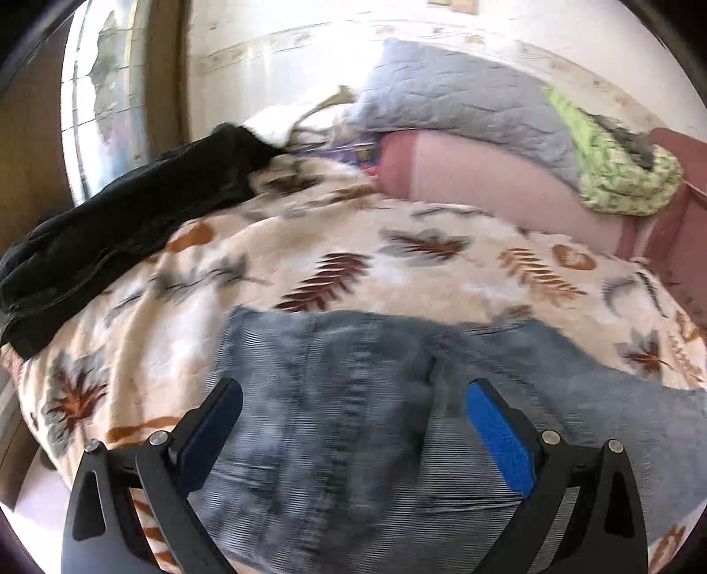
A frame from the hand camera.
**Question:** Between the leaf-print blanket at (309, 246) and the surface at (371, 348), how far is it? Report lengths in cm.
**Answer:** 22.1 cm.

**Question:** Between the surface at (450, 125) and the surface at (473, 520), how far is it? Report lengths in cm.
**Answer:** 69.3 cm.

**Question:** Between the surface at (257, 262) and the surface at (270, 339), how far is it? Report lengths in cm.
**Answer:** 16.0 cm.

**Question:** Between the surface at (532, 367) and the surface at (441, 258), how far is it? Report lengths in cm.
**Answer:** 20.4 cm.

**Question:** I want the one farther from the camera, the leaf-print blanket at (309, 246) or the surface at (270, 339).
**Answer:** The leaf-print blanket at (309, 246).

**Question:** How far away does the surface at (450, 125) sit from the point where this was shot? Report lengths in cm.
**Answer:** 50.7 cm.

